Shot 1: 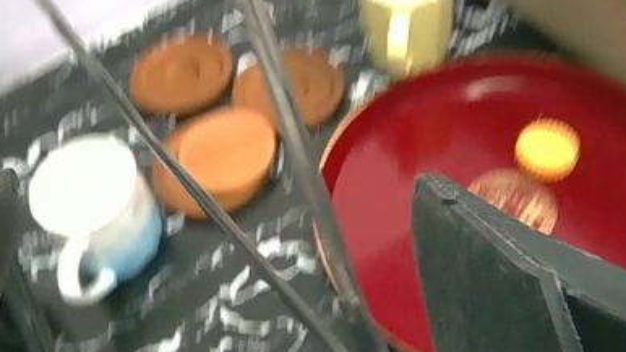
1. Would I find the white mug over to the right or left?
left
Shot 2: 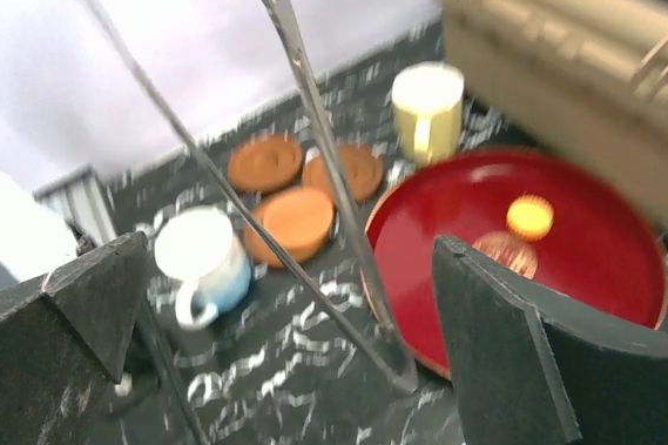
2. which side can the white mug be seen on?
left
